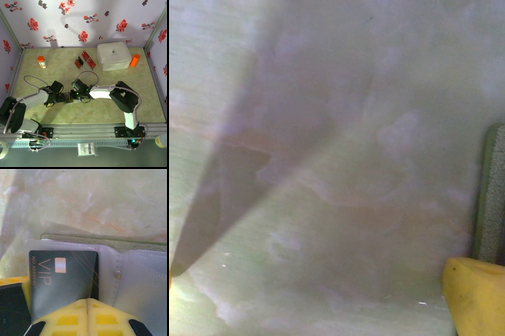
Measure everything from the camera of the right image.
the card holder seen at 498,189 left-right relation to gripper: Right
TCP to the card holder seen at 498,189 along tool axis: 0.7 cm
